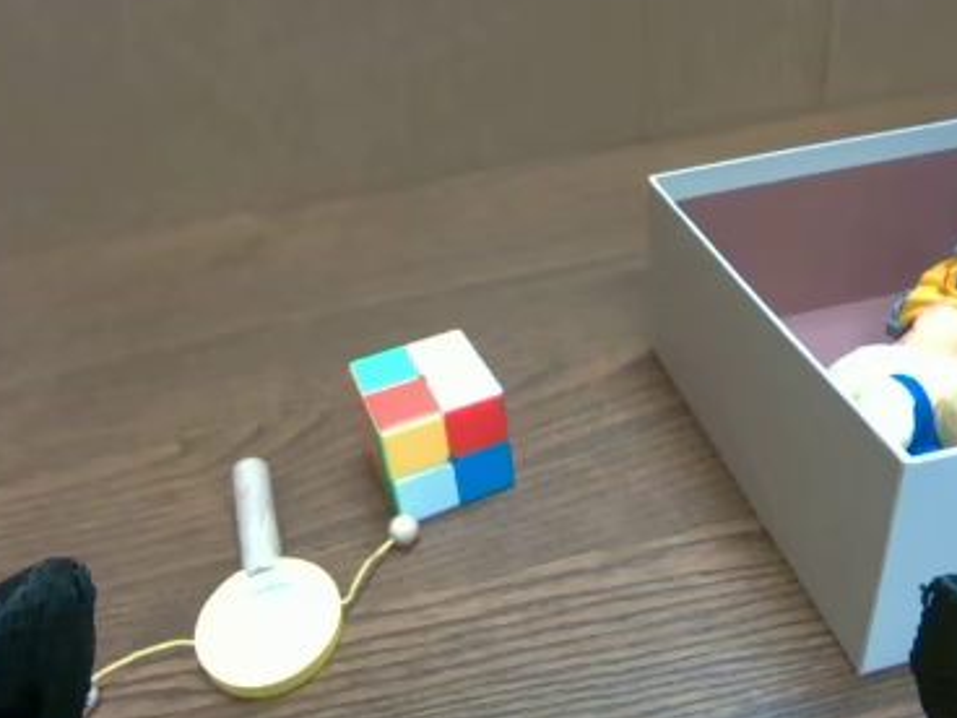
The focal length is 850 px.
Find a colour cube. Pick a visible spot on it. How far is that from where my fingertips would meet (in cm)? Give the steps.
Where the fingertips would meet: at (501, 604), depth ≈ 9.5 cm
Colour cube: at (430, 391), depth ≈ 32.4 cm
Forward = object depth − fingertip depth = 32.4 − 9.5 = 22.9 cm
Right of the fingertips ≈ -3.0 cm
Down from the fingertips ≈ -0.1 cm
Total distance = √(forward² + right² + down²) = √(22.9² + (-3.0)² + (-0.1)²) = 23.1 cm
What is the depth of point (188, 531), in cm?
34.3
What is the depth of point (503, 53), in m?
0.580
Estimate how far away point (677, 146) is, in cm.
62.6
